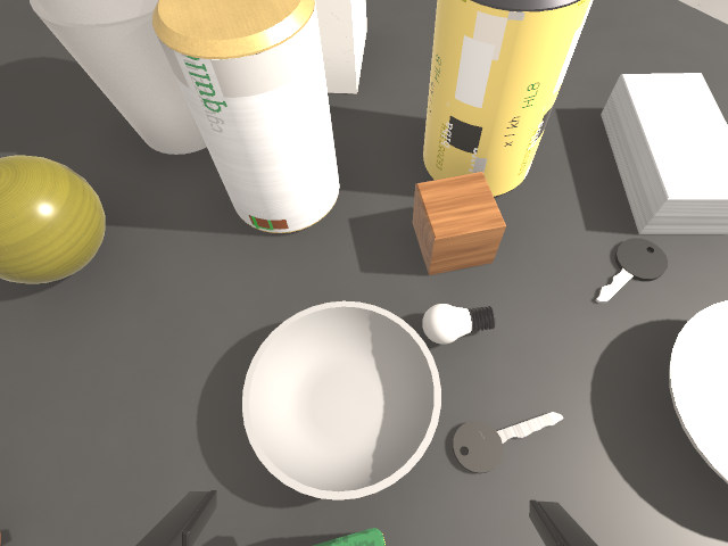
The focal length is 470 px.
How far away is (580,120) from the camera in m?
0.314

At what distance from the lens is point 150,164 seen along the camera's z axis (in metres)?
0.311

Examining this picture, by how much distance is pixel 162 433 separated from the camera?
0.223 metres

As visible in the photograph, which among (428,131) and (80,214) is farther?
(428,131)

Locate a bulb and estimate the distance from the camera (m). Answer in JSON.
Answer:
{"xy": [455, 322], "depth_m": 0.225}

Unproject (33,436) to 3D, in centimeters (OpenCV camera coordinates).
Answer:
(-15.8, 7.8, 22.5)

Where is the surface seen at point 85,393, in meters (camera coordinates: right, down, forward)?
(-0.139, 0.060, 0.234)

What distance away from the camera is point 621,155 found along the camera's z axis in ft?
0.940

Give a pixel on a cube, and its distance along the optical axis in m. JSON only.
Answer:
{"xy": [456, 222], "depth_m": 0.232}

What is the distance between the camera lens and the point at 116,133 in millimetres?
327

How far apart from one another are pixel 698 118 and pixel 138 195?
1.102 feet

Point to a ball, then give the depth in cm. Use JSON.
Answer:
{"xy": [46, 220], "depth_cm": 22.4}

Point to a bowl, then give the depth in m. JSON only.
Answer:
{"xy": [341, 400], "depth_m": 0.223}

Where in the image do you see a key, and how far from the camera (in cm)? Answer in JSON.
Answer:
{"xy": [493, 440], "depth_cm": 21.2}

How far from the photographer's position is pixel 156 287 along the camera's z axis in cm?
26.3

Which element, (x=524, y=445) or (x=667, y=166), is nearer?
(x=524, y=445)

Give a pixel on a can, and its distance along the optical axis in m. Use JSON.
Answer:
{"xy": [257, 102], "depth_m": 0.194}

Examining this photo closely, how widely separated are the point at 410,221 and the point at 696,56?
10.10 inches

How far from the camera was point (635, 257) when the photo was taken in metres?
0.256

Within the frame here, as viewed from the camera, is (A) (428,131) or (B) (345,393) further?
(A) (428,131)

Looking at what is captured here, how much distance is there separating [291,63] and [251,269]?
0.389 ft

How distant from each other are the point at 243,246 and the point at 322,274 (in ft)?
0.168

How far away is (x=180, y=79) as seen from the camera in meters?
0.195
